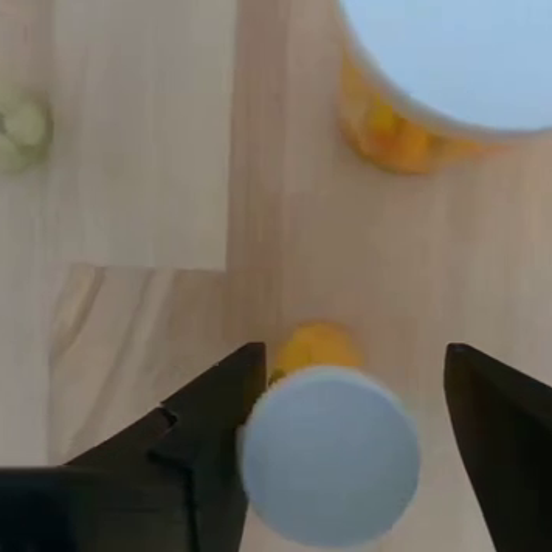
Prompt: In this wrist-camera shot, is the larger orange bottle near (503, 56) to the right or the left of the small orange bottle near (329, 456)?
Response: right

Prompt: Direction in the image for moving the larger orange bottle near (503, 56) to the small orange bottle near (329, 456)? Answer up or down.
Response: down

